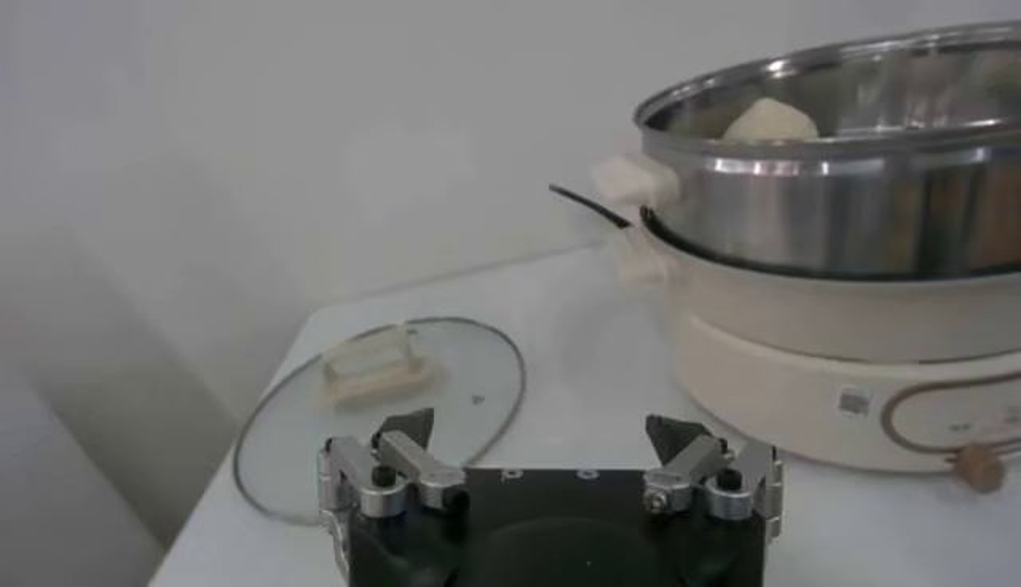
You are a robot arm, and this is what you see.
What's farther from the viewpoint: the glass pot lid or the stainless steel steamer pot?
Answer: glass pot lid
